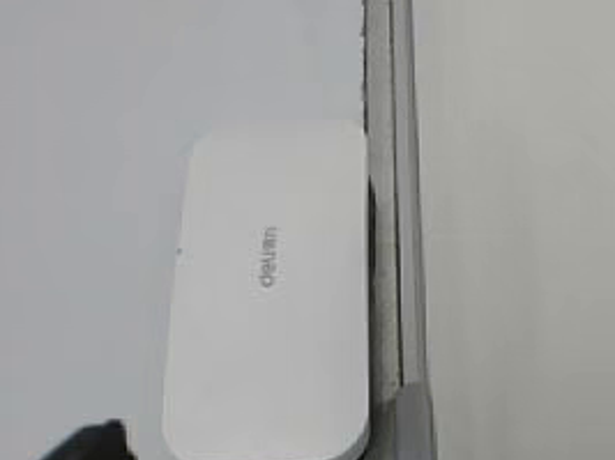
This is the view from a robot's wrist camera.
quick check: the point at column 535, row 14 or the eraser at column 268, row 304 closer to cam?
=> The eraser at column 268, row 304
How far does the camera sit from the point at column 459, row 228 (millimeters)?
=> Approx. 399 millimeters
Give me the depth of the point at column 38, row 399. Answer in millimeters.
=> Approx. 378 millimeters
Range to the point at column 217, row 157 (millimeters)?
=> Approx. 400 millimeters
